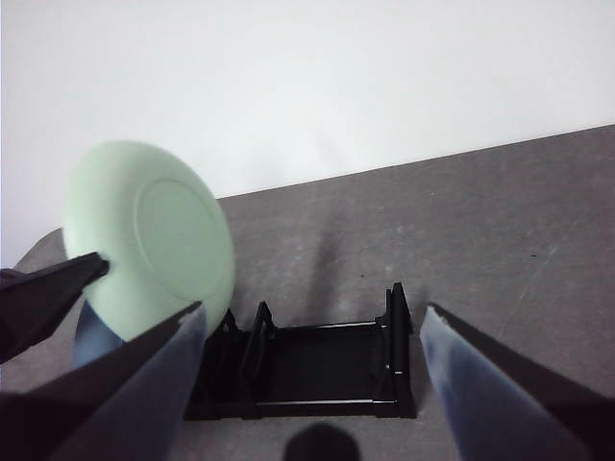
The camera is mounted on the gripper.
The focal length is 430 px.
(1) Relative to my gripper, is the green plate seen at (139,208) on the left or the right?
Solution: Left
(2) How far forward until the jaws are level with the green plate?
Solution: 20.6 cm
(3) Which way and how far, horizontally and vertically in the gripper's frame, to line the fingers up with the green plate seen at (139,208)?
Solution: Left by 13.6 cm / down by 3.5 cm
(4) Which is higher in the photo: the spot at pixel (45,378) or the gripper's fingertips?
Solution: The gripper's fingertips
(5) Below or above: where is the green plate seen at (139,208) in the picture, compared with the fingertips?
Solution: Above
